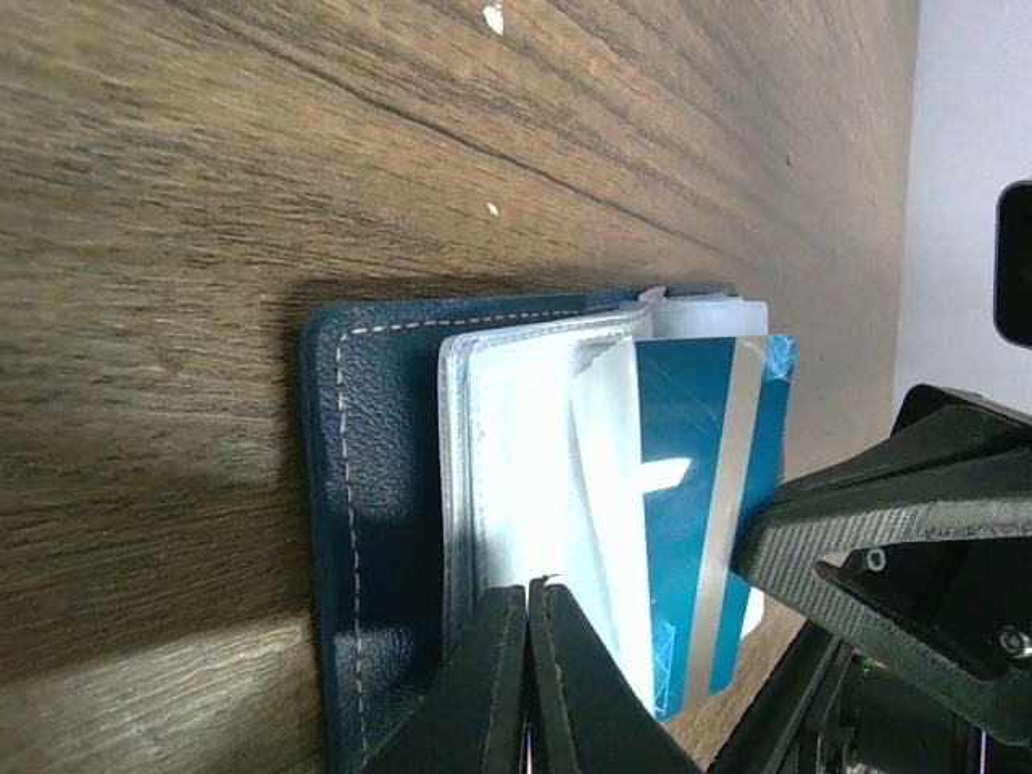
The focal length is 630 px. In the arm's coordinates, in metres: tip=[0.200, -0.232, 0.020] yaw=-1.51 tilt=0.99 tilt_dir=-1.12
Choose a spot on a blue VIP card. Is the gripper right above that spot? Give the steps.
Blue VIP card: pixel (711, 394)
Where the gripper would land: (454, 599)
Error right in the image: about 0.044 m
Error up in the image: about 0.030 m
Image right, in the arm's axes = (cos(yaw), sin(yaw)) = (cos(-1.51), sin(-1.51)) = (0.061, -0.998)
Image up, in the arm's axes = (-sin(yaw), cos(yaw)) = (0.998, 0.061)
Move = error right * image right + error up * image up = 0.044 * (0.061, -0.998) + 0.030 * (0.998, 0.061) = (0.033, -0.042) m
New position = tip + move = (0.200, -0.232) + (0.033, -0.042) = (0.233, -0.274) m
Distance to move = sqrt(0.033^2 + (-0.042)^2) = 0.053 m
Lined up (within 0.02 m)? 0.053 >= 0.02, so no
